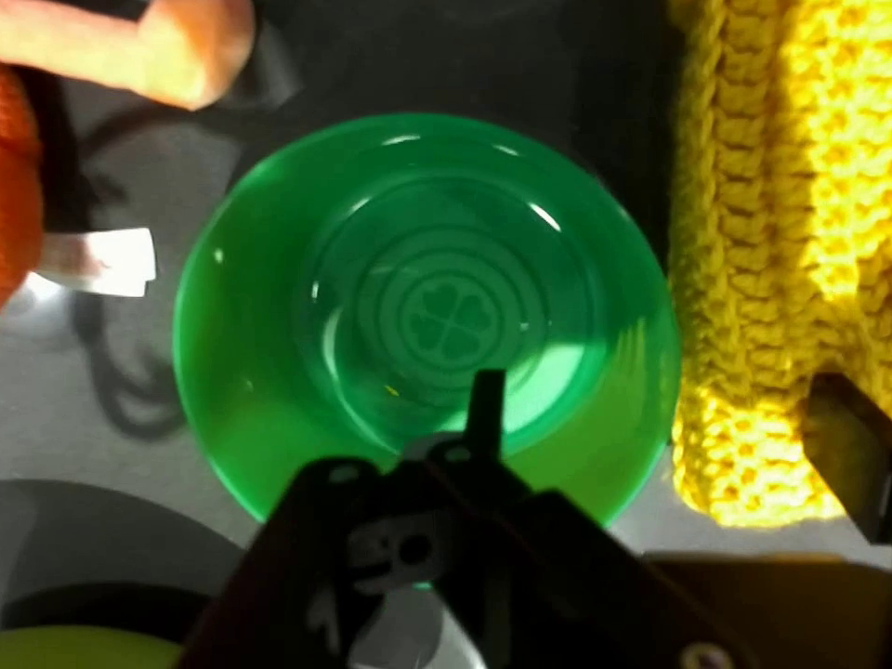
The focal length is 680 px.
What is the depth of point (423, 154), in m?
0.177
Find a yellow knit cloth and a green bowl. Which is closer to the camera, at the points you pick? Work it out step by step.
Yellow knit cloth: at (854, 204), depth ~ 15.0 cm
Green bowl: at (426, 241), depth ~ 19.2 cm
Comparison: 15.0 < 19.2
Answer: yellow knit cloth
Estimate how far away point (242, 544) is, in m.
0.231
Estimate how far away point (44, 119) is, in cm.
18.8
